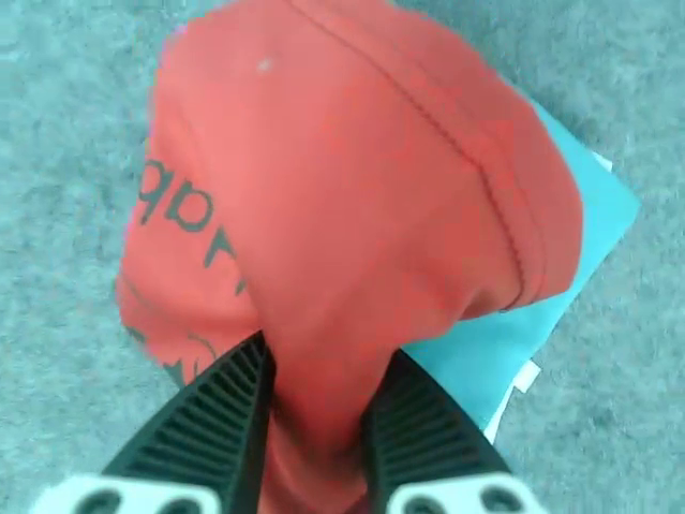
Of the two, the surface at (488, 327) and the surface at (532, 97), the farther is the surface at (532, 97).
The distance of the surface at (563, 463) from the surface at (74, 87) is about thirty-seven centimetres.
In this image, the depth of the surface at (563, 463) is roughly thirty centimetres.
